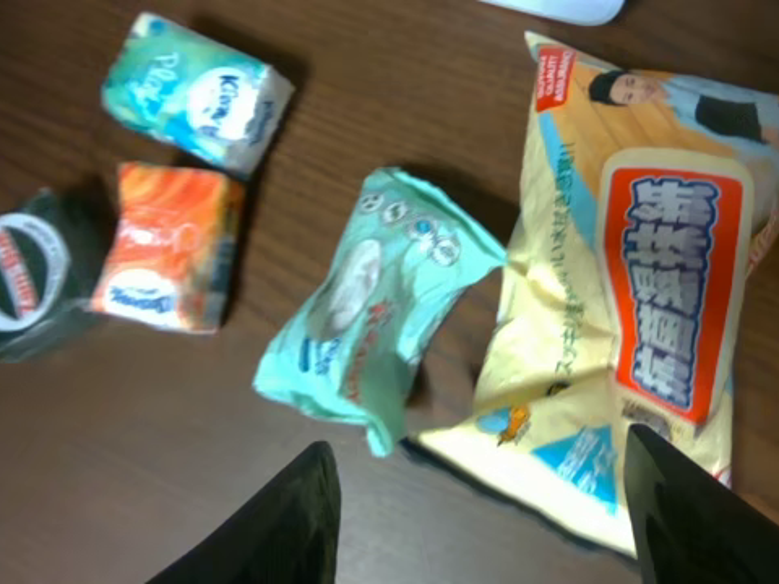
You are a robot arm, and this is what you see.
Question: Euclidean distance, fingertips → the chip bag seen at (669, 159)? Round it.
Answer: The chip bag seen at (669, 159) lies roughly 13cm from the fingertips.

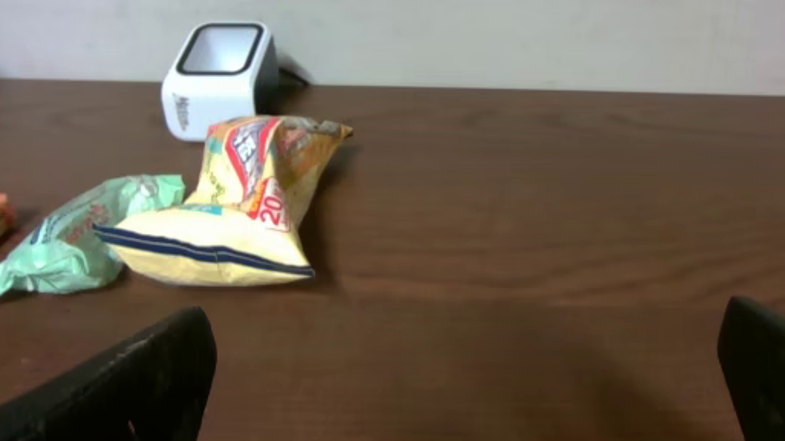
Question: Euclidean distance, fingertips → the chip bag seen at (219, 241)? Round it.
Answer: The chip bag seen at (219, 241) lies roughly 24cm from the fingertips.

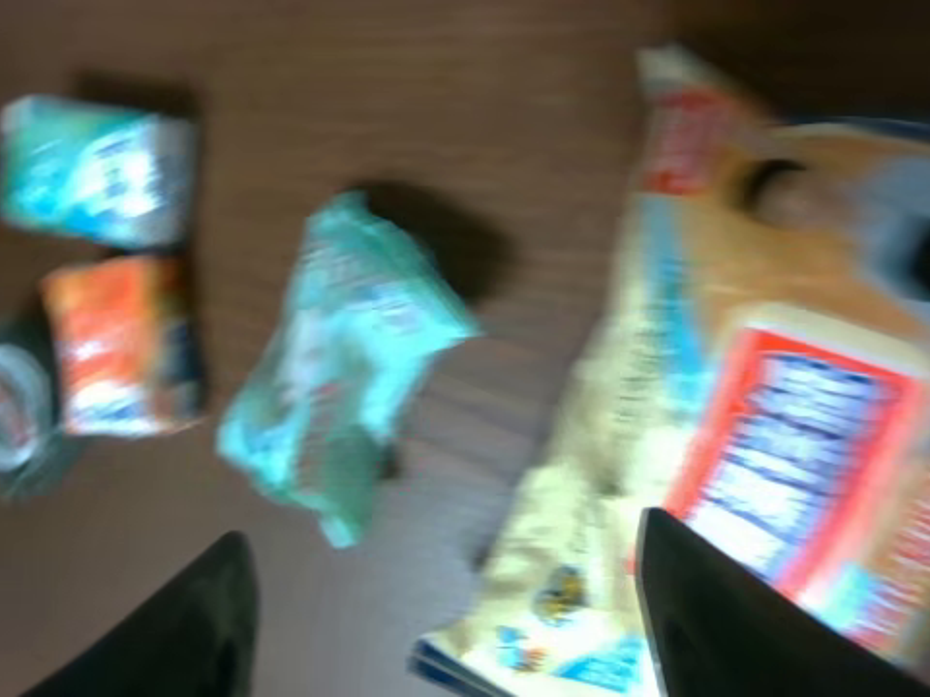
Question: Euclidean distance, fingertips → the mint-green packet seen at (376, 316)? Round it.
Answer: The mint-green packet seen at (376, 316) lies roughly 12cm from the fingertips.

